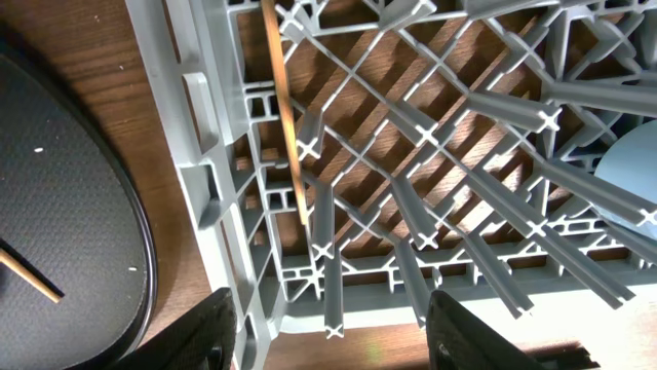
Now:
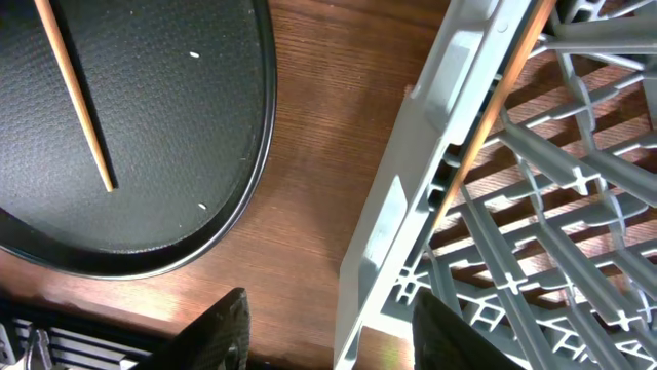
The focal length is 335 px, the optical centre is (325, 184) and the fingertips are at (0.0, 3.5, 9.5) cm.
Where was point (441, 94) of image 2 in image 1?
[206, 123]
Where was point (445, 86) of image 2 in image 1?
[205, 117]
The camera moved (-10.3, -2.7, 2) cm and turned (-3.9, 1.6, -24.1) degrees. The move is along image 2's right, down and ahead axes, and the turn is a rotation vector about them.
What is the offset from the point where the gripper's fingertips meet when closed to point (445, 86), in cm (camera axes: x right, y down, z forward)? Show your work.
Match in image 1: (205, 117)
Lens distortion: small
With the camera's turn undone = (205, 117) rotated by (3.9, -1.6, 24.1) degrees = (236, 46)
Parallax in x = 236 - 445 = -209 px
Pixels from centre = 236 - 325 = -89 px
Depth = (focal length × move right - pixels from centre × move ahead) / parallax = (335 × (-10.3) - (-89) × 2) / (-209) = (-3450.5 - (-178)) / (-209) = -3272.5 / (-209) = 15.7 cm
Right of the camera = (x - centre x) × depth / focal length = (445 - 325) × 15.7 / 335 = 5.6 cm
Down from the camera = (y - centre y) × depth / focal length = (86 - 184) × 15.7 / 335 = -4.6 cm
Offset = (right, down, depth) - fingertips = (5.6, -4.6, 15.7) - (0.0, 3.5, 9.5) = (5.6, -8.1, 6.2) cm
Would closing now pinch that exact spot? no
